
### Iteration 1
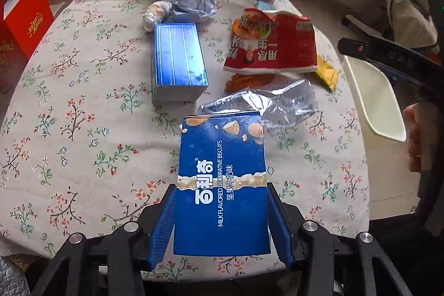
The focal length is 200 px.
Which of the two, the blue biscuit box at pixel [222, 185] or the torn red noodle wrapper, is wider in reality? torn red noodle wrapper
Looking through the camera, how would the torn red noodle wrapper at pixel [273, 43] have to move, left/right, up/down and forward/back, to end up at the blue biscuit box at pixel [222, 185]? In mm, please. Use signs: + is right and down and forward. (-74, 164, -136)

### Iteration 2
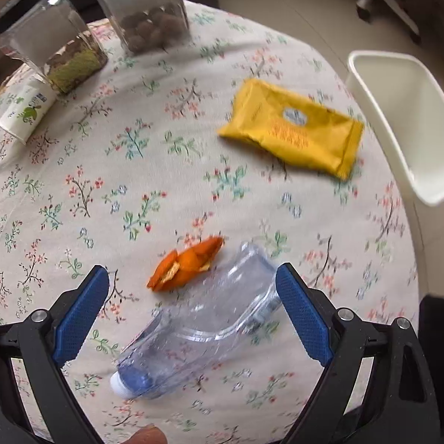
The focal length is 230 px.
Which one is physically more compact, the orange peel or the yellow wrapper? orange peel
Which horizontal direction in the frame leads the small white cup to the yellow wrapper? right
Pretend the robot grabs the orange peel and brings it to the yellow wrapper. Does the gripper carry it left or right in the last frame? right
